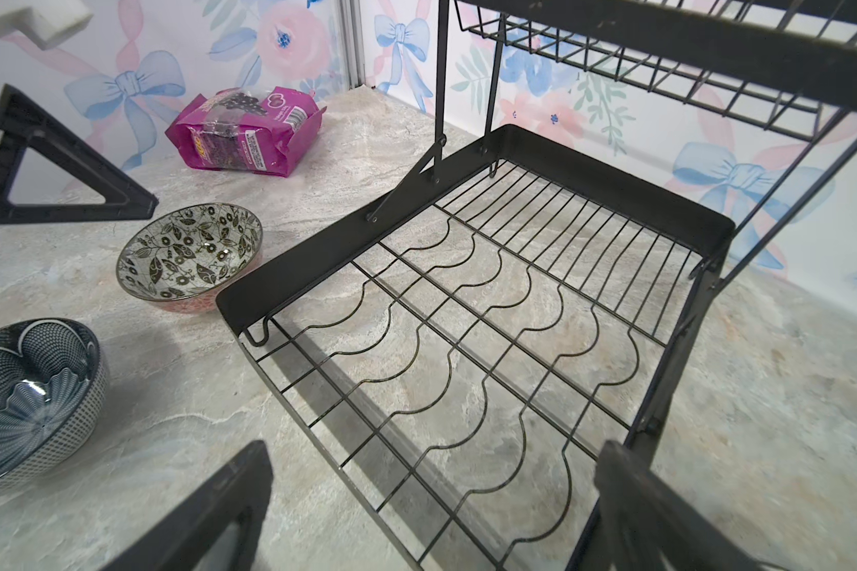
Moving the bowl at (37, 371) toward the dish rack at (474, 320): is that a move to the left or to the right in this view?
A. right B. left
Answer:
A
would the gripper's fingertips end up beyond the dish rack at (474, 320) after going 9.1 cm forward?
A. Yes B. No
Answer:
B
